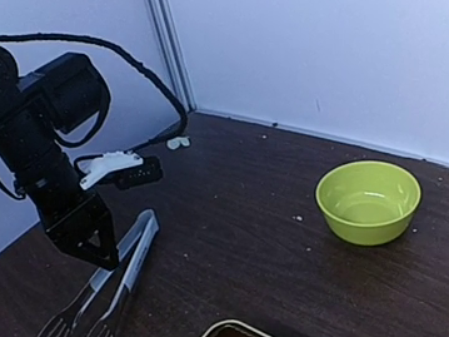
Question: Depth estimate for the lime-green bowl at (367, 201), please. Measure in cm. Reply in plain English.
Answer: The range from the camera to the lime-green bowl at (367, 201) is 48.8 cm.

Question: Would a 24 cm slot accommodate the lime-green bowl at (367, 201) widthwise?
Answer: yep

